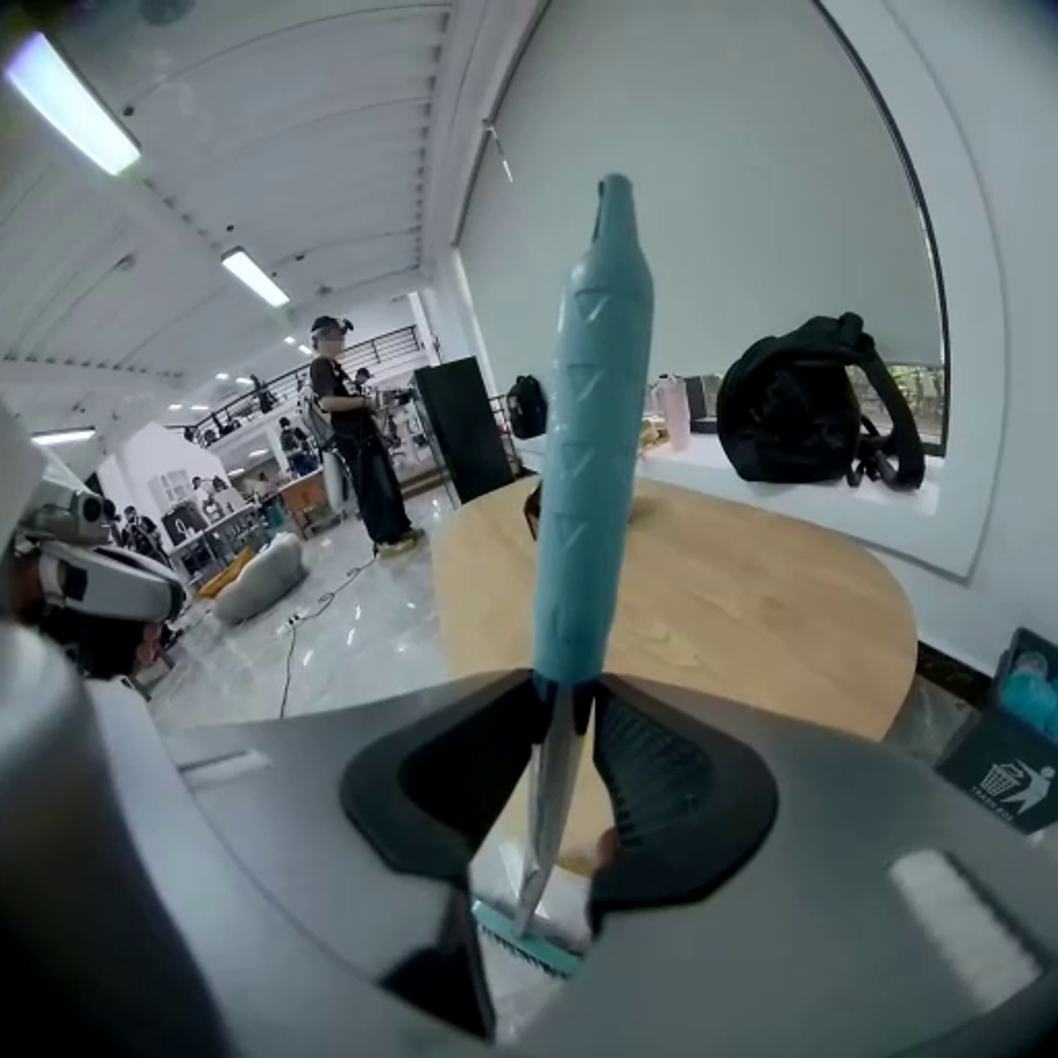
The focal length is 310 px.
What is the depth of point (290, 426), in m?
3.54
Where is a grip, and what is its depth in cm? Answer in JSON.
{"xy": [589, 455], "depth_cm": 7.3}
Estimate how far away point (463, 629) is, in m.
0.39
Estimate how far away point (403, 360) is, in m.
4.77
